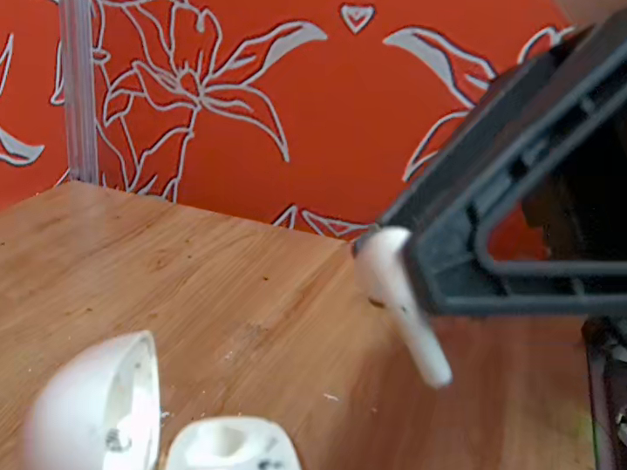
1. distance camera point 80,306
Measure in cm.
55 centimeters
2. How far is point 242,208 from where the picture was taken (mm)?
881 millimeters
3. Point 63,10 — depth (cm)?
84 centimeters
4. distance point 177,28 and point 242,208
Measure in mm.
266 millimeters
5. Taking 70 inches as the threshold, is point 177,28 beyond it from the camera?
no
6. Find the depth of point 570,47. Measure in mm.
162 millimeters
